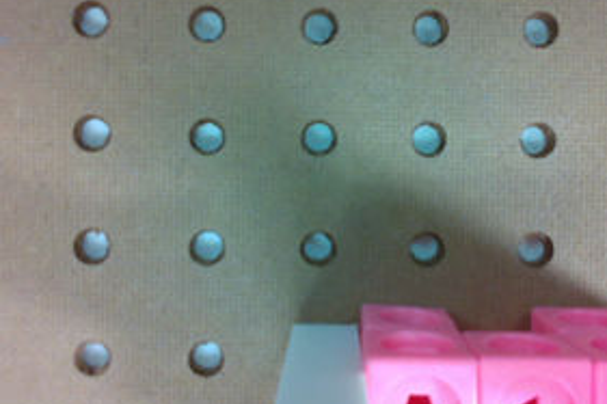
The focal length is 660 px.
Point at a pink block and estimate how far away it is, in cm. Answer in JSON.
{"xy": [534, 376], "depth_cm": 11.9}
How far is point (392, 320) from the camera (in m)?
0.143
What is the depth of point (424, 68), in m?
0.153
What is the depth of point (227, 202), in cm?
15.2
